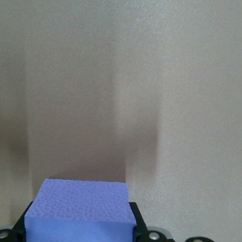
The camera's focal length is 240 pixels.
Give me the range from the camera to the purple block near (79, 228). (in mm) 117 mm
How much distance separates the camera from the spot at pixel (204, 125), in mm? 176 mm
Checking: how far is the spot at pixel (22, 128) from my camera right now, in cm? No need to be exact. 17 cm
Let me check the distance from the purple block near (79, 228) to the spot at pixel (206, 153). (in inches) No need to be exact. 4 in
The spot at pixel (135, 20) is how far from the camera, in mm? 166 mm
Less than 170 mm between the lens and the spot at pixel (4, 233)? yes
